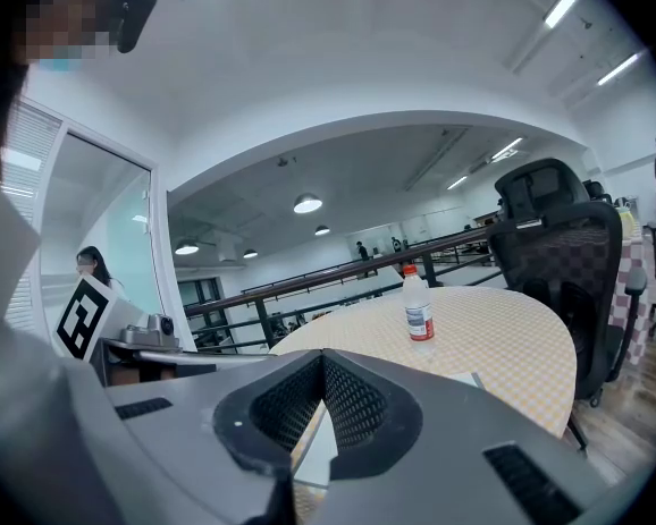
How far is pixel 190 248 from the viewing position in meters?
3.05

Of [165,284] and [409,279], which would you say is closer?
[409,279]

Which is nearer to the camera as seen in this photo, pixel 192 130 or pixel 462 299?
pixel 462 299

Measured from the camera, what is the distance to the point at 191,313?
1281 mm

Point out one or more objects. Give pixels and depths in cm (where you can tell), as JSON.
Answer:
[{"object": "notebook", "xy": [462, 378]}, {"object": "bottle", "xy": [418, 306], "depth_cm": 38.0}]

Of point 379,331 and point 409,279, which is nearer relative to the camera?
point 409,279

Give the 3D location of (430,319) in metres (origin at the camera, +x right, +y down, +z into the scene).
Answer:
(0.256, 0.140, 0.379)

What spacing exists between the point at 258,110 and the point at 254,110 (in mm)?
38

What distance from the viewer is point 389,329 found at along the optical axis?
1.874 ft

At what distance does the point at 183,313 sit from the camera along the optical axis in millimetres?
1144

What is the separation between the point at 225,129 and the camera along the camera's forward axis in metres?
1.22

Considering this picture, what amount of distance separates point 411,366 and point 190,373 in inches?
16.64

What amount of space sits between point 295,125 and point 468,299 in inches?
64.94

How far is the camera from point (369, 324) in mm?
665

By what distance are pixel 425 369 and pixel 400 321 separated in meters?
0.30

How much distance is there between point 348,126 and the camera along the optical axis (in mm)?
1250

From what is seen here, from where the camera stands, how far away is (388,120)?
1237mm

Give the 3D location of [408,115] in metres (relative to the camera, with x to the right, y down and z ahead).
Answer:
(0.729, -1.325, 1.182)
